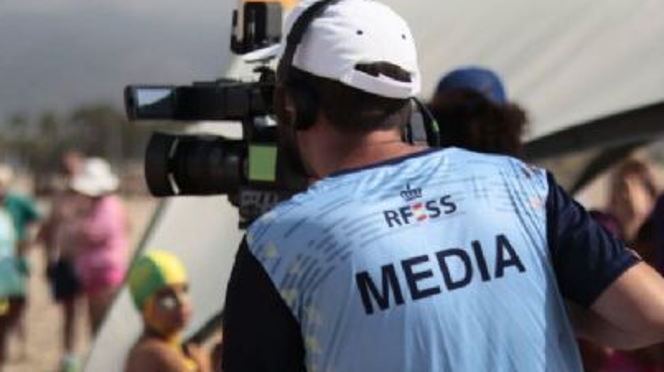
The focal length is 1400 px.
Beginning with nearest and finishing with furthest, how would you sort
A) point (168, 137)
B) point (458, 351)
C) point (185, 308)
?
point (458, 351) < point (168, 137) < point (185, 308)

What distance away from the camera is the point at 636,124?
19.3 feet

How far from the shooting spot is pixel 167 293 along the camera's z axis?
404 centimetres

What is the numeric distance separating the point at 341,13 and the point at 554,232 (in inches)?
15.1

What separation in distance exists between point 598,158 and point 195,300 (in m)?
4.20

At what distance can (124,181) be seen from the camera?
237ft

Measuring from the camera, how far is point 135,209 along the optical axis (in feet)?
153

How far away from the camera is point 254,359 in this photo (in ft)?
5.65

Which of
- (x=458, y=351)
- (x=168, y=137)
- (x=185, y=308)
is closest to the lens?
(x=458, y=351)

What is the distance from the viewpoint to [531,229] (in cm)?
176

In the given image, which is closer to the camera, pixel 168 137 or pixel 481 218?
pixel 481 218

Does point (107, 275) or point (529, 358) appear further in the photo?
point (107, 275)

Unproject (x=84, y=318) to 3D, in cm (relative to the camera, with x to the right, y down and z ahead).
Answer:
(-238, 128, 1344)

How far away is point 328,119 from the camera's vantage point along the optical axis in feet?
5.76

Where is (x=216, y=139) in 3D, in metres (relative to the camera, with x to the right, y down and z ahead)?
(-0.21, -0.09, 2.59)

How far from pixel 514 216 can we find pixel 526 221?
16 millimetres

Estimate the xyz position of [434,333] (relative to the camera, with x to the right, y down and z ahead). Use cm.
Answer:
(12, 18, 169)

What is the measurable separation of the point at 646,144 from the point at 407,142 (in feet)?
18.7

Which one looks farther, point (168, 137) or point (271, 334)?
point (168, 137)

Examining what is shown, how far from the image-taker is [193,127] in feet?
19.9

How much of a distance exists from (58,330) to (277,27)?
1022 cm

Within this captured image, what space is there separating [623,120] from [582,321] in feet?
13.5

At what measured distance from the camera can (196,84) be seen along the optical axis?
2.54m
